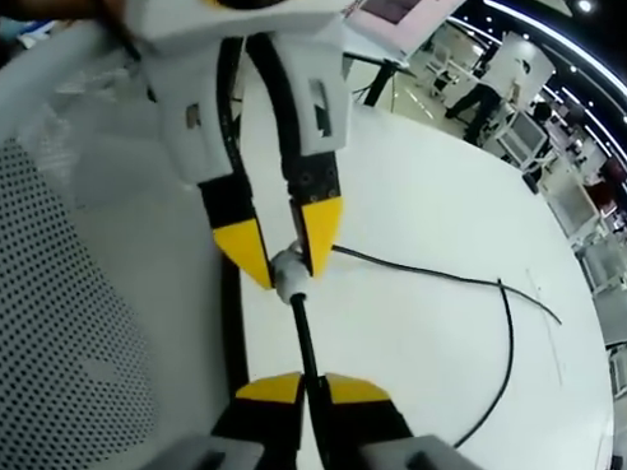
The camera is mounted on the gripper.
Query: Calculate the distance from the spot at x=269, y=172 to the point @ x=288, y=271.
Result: 242 millimeters
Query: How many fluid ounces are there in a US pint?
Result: There are 16 US fluid ounces in a US pint.
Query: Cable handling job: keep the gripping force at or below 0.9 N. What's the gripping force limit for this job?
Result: 0.9 N
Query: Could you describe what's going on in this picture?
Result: Two grippers with yellow-tipped jaws are holding a black cable that has a grey piece on it, above a white table. More black cable lies across the tabletop. In the background is a bright indoor space with a person, white furniture and strip lights on a dark ceiling.
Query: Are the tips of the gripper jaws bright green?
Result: No, the tips are yellow.
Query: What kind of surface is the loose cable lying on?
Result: A white tabletop
